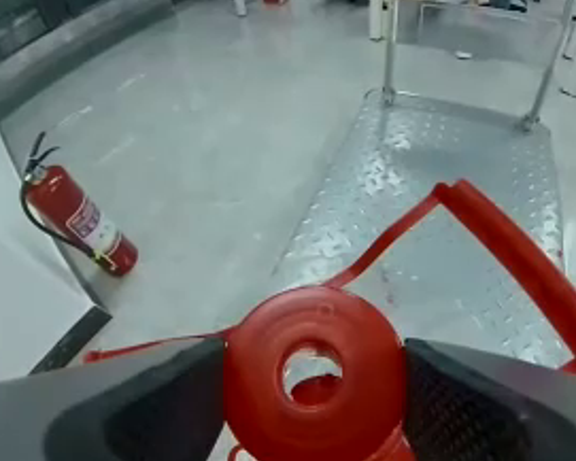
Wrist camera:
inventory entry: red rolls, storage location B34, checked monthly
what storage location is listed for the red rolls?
B34
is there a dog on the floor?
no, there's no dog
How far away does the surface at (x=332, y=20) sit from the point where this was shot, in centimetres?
186cm
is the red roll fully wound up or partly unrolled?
it's partly unrolled, with a loose strip hanging off it.
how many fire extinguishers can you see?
there's one fire extinguisher.
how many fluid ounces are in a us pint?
16 fluid ounces
